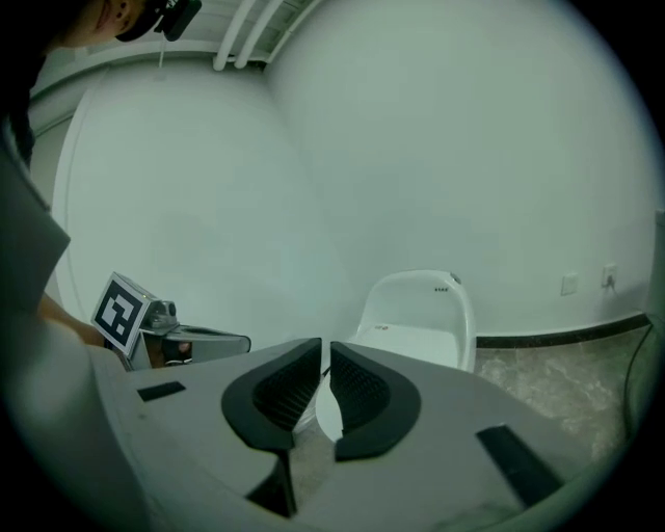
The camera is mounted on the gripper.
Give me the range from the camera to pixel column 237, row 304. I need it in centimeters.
63.6 centimeters
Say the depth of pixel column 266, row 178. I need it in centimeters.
77.9 centimeters
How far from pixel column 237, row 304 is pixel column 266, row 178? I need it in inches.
27.1 inches
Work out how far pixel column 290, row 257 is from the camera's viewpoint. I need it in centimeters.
83.7 centimeters
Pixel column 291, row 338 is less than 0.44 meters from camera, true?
No
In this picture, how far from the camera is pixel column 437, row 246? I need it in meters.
0.629 meters
